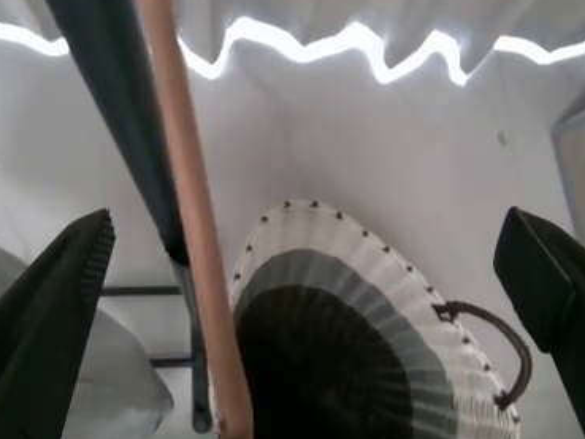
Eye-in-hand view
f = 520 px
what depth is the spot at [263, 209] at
1126 mm
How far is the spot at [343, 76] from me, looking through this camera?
1258 mm
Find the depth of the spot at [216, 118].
1171 mm
